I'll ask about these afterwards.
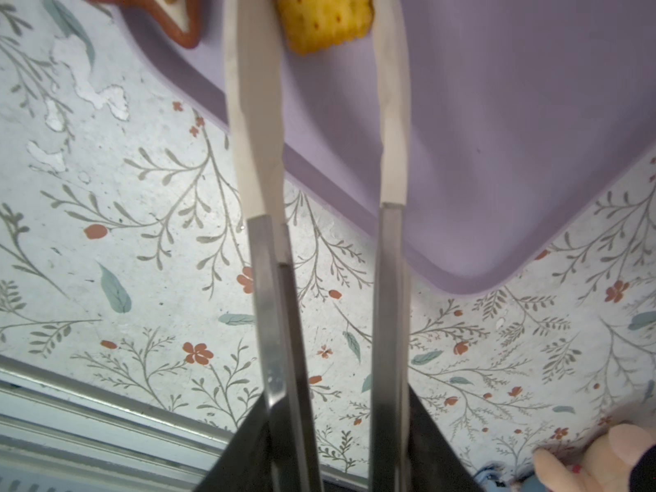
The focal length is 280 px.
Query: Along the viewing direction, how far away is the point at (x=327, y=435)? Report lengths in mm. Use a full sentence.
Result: Along the camera's viewing axis, the point at (x=327, y=435) is 232 mm out.
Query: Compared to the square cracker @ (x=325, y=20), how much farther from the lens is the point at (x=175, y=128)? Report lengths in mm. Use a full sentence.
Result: The point at (x=175, y=128) is farther from the camera than the square cracker @ (x=325, y=20) by 23 mm.
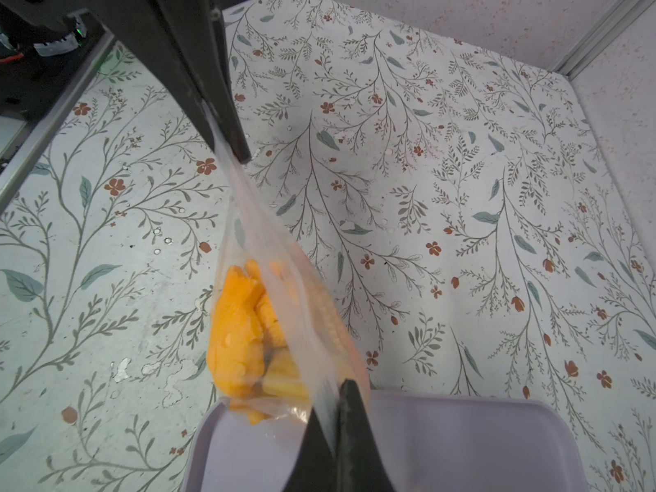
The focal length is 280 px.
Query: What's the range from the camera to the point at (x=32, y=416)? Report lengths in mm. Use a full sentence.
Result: In camera coordinates, the point at (x=32, y=416) has a depth of 186 mm.
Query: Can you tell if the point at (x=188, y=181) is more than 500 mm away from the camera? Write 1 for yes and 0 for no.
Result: 0
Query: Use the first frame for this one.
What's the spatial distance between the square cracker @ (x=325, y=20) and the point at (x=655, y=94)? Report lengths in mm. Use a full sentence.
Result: Measured in 3D, the distance from the square cracker @ (x=325, y=20) to the point at (x=655, y=94) is 171 mm.
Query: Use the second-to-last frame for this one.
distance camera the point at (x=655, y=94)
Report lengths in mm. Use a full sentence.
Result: The camera depth at the point at (x=655, y=94) is 132 mm.
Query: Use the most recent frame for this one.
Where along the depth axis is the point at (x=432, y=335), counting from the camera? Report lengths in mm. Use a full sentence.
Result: In camera coordinates, the point at (x=432, y=335) has a depth of 258 mm.
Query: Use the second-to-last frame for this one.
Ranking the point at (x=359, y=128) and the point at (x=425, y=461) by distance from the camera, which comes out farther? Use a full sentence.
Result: Of the point at (x=359, y=128) and the point at (x=425, y=461), the one with the larger depth is the point at (x=359, y=128).
